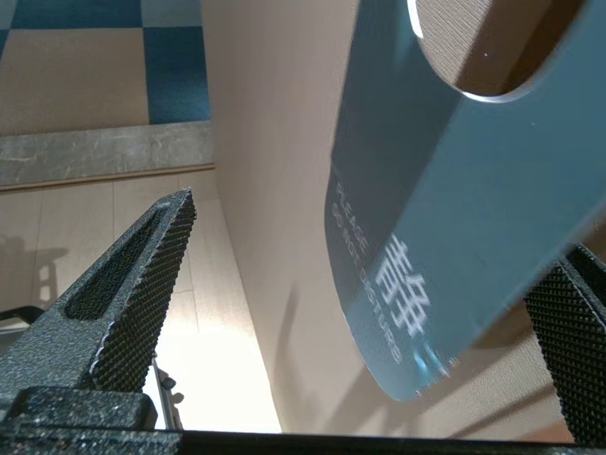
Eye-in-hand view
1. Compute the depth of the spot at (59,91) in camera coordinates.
The spot at (59,91) sits about 56.5 inches away.
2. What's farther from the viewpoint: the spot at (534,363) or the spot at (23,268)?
The spot at (23,268) is further.
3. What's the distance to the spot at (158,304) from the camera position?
It's 4.0 inches away.
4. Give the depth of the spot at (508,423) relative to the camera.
6.8 inches or so.
